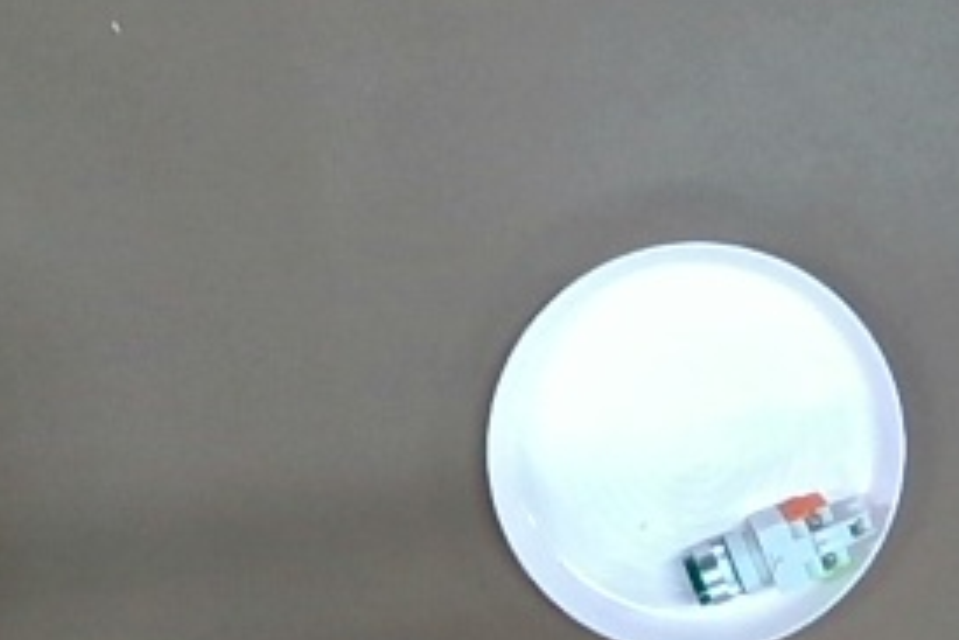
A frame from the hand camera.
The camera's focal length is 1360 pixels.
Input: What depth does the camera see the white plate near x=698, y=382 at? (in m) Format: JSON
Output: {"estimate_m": 0.607}
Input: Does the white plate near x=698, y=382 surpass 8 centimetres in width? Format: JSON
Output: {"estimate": true}
